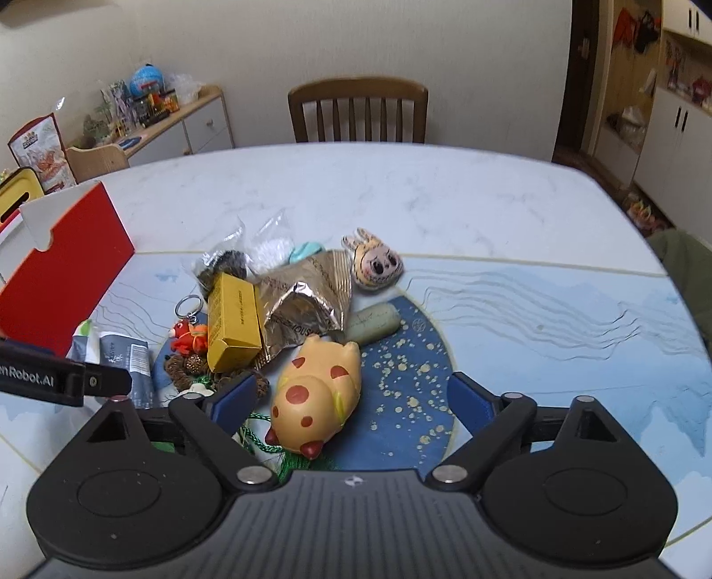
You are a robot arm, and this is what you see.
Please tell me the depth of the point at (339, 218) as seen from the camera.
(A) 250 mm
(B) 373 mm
(B) 373 mm
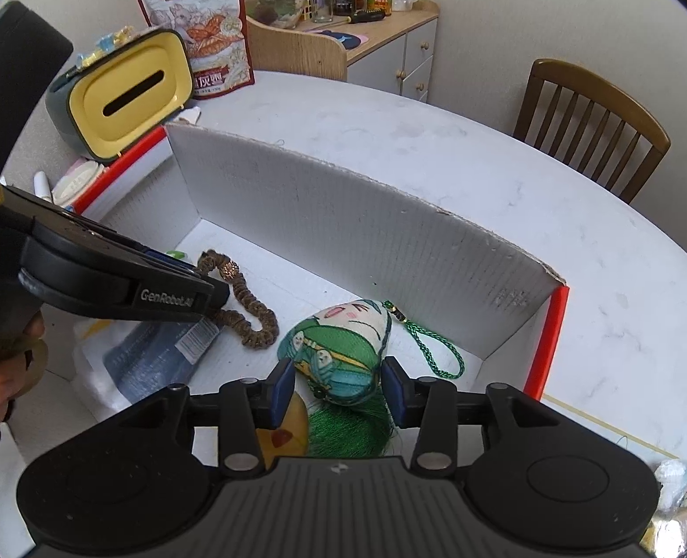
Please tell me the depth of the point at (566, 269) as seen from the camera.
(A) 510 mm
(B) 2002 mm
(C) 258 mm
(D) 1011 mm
(C) 258 mm
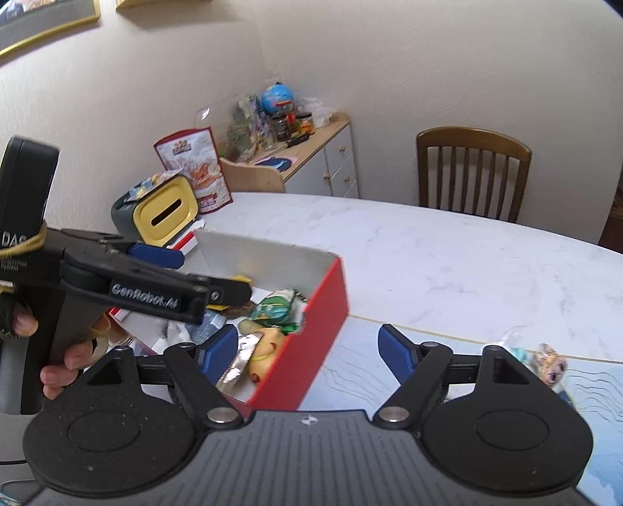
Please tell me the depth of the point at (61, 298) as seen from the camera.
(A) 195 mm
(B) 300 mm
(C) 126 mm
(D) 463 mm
(C) 126 mm
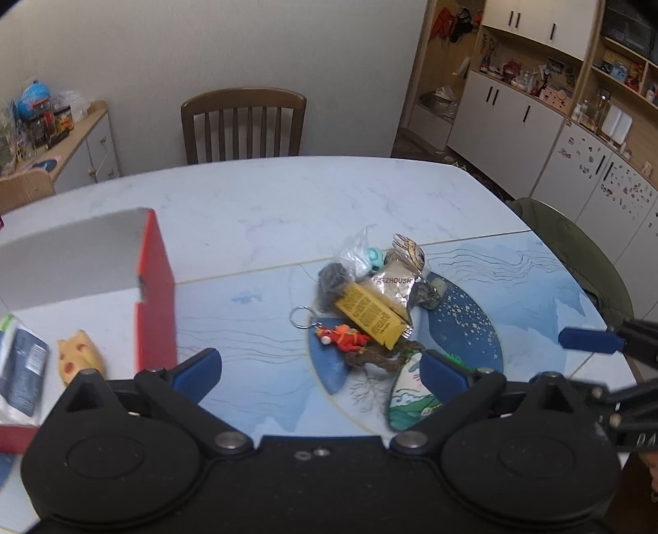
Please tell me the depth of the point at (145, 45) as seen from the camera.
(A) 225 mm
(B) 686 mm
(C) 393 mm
(B) 686 mm
